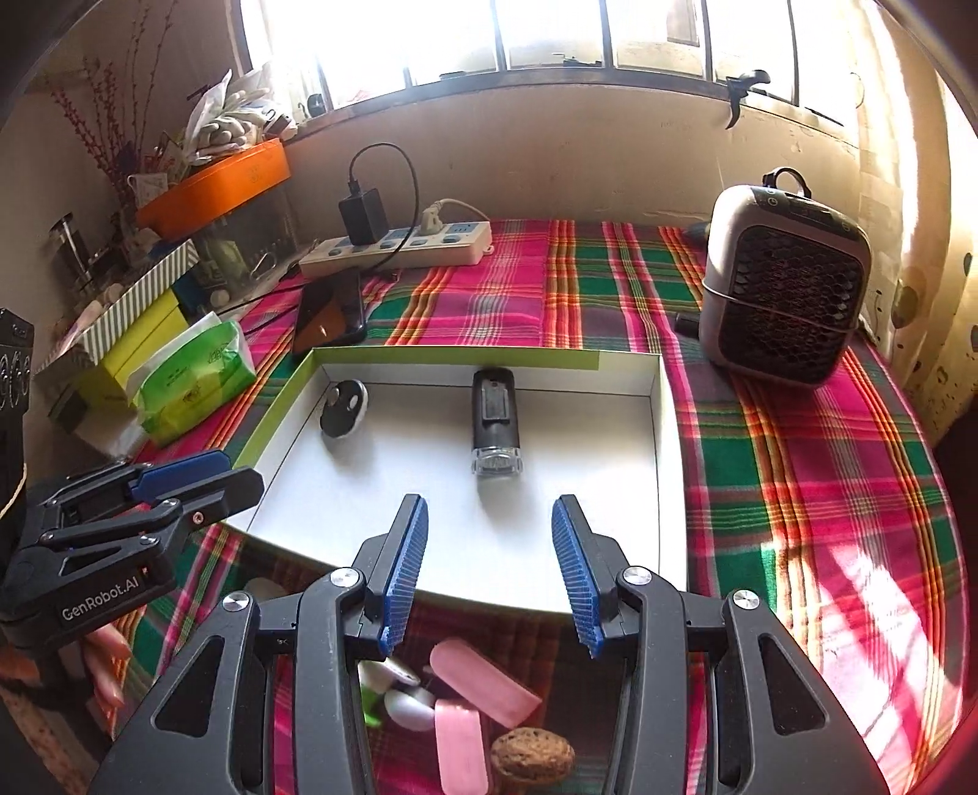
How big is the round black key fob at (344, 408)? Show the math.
Actual size ≈ 4.1 cm
Opposite edges: (336, 439), (352, 379)
Apparent size = √((352 − 336)² + (439 − 379)²) = 62 px
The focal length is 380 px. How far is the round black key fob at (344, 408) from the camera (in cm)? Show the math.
Depth = focal length × actual size / apparent size = 380 × 4.1 / 62 = 25.1 cm
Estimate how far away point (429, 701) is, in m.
0.116
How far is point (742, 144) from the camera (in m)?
0.318
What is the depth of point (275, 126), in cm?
38.8
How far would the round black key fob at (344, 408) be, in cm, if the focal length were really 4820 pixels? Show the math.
Depth = focal length × actual size / apparent size = 4820 × 4.1 / 62 = 318.7 cm
